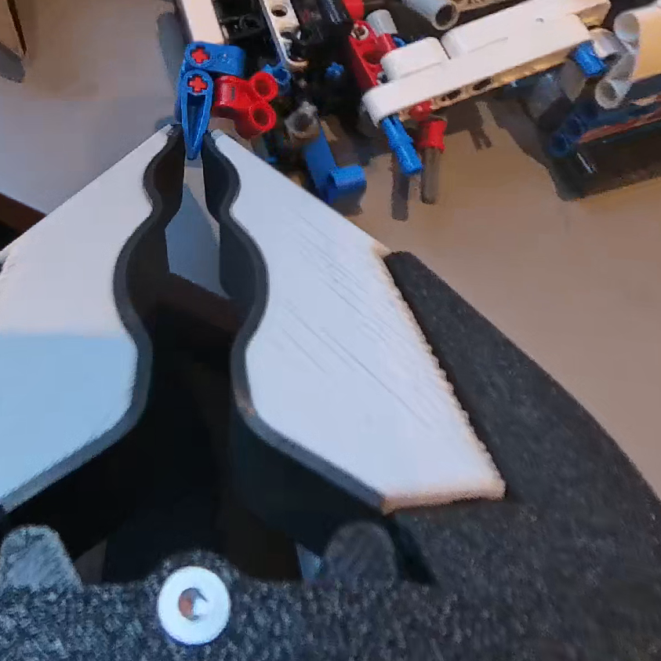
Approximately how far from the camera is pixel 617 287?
7.69 inches

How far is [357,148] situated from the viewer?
0.186 metres

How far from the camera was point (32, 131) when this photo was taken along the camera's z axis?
16.6 cm

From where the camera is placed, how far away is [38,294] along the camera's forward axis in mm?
83

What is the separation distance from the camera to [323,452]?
7.4 cm

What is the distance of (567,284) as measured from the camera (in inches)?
7.57

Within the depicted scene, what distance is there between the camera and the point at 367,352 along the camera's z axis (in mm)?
85
